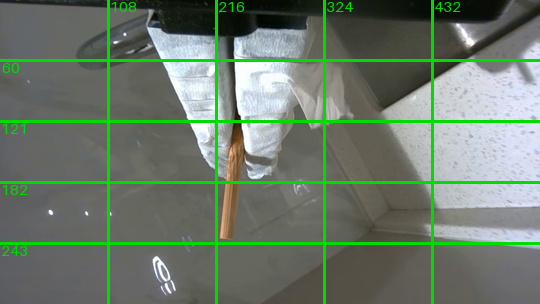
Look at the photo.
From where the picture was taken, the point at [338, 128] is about 47.1 cm away.
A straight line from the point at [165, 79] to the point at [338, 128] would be 29.9 cm long.
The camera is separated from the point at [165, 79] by 43.4 cm.
